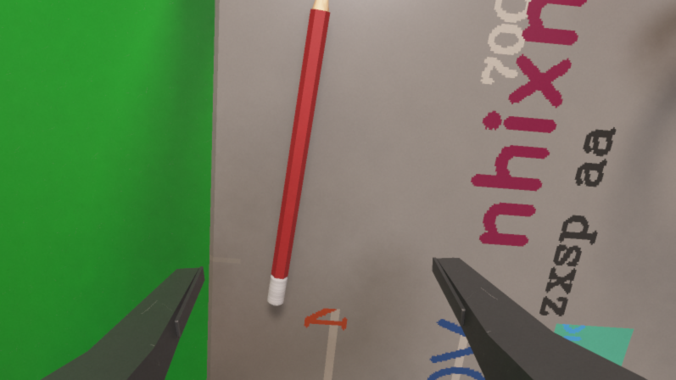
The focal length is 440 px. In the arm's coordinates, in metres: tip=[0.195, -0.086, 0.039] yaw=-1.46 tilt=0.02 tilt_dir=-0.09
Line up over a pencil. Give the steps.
Pencil: at (299, 142)
Spot straight below the gripper: (315, 201)
Offset right in the image ≈ -0.005 m
Offset up in the image ≈ 0.027 m
Image right, in the arm's axes = (cos(yaw), sin(yaw)) = (cos(-1.46), sin(-1.46)) = (0.111, -0.994)
Image up, in the arm's axes = (-sin(yaw), cos(yaw)) = (0.994, 0.111)
Move = offset right · image right + offset up · image up = -0.005 · (0.111, -0.994) + 0.027 · (0.994, 0.111) = (0.026, 0.008) m
Target = tip + move = (0.195, -0.086) + (0.026, 0.008) = (0.221, -0.078) m
Length of the move = √(0.026² + 0.008²) = 0.027 m
Lined up to begin with (within 0.02 m)? 0.027 ≥ 0.02, so no
